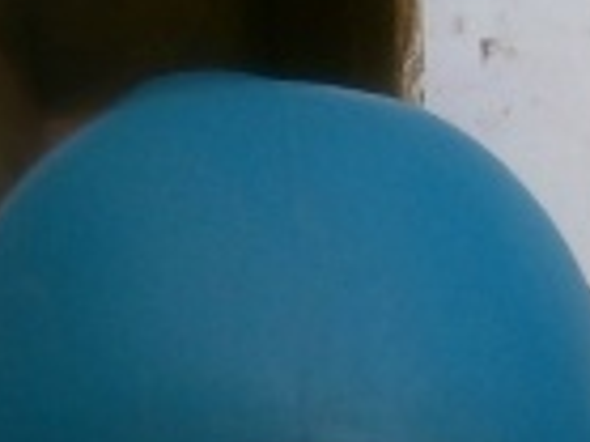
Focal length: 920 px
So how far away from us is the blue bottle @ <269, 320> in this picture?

2.8in

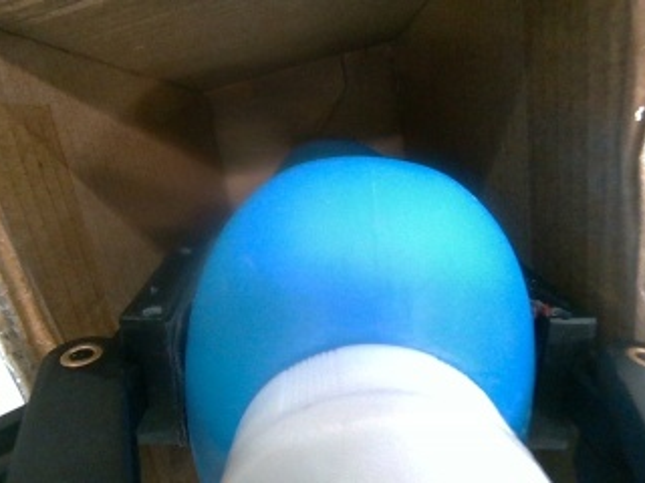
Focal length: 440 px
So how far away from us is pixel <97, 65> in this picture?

4.4in

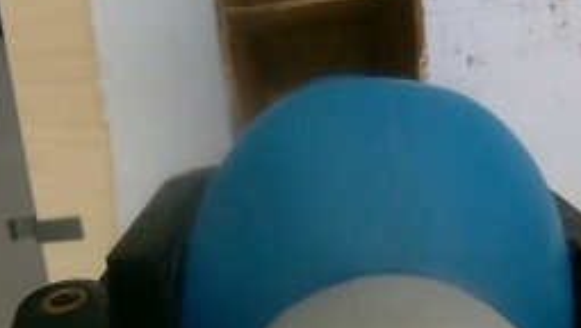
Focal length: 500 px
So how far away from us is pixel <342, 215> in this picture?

2.7in

